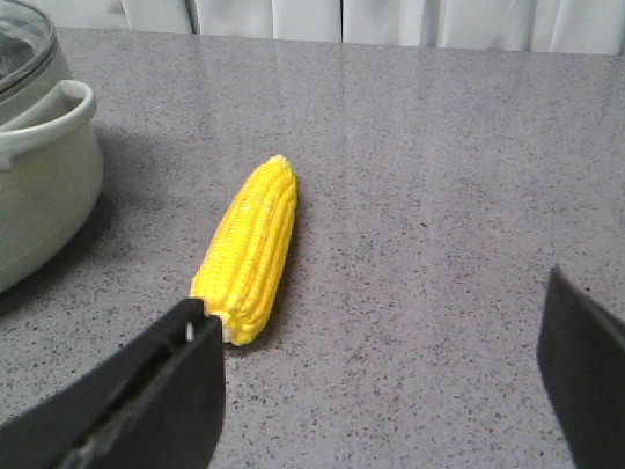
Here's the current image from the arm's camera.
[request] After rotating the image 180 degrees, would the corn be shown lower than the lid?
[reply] no
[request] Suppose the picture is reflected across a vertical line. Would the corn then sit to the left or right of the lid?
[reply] left
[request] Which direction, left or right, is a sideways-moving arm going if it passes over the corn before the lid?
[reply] left
